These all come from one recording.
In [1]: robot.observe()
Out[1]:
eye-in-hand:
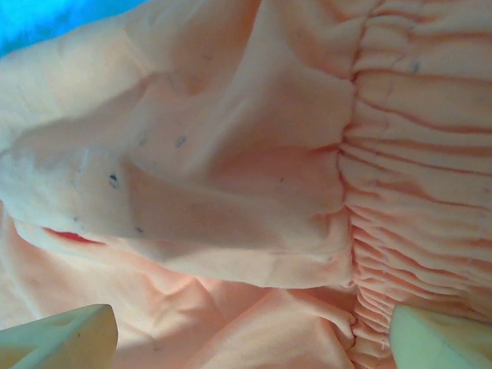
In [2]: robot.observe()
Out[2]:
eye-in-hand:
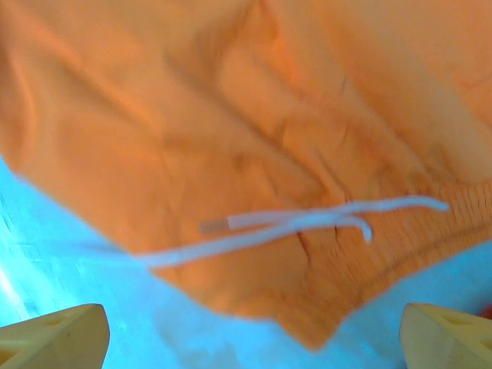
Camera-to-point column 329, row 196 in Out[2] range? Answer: approx. 26.2 cm
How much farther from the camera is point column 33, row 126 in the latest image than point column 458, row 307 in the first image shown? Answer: 15.2 cm
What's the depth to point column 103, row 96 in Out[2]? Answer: approx. 24.1 cm
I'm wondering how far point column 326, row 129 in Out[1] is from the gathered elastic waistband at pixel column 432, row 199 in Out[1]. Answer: approx. 3.0 cm
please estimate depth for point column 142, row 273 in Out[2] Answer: approx. 23.0 cm
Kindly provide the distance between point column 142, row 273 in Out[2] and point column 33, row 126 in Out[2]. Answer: approx. 12.6 cm
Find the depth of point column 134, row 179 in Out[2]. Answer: approx. 23.8 cm
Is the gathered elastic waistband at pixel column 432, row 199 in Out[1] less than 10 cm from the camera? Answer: yes
